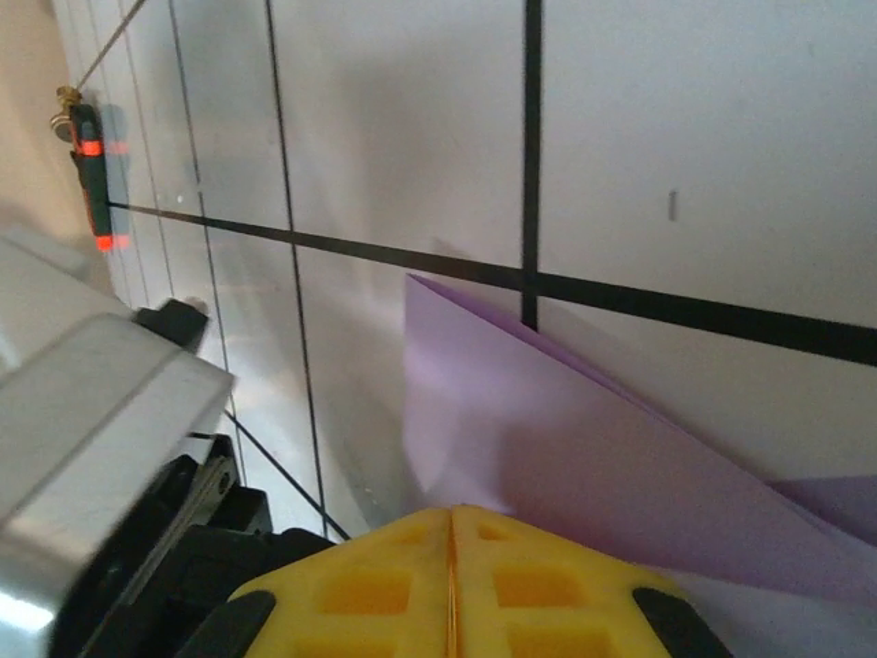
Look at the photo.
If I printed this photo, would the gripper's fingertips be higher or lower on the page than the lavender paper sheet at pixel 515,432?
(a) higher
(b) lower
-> (b)
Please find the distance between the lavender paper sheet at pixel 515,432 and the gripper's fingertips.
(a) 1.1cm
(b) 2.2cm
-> (b)
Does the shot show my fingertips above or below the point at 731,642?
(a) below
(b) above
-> (b)
